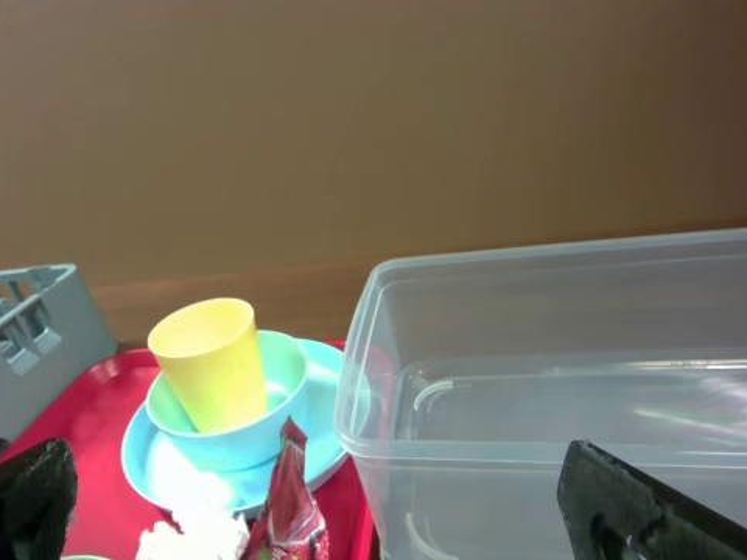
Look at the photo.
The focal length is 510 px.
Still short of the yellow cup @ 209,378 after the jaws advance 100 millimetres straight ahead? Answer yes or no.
yes
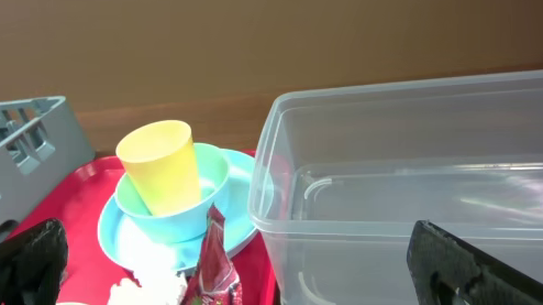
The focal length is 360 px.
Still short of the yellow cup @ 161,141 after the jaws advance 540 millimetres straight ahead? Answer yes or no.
no
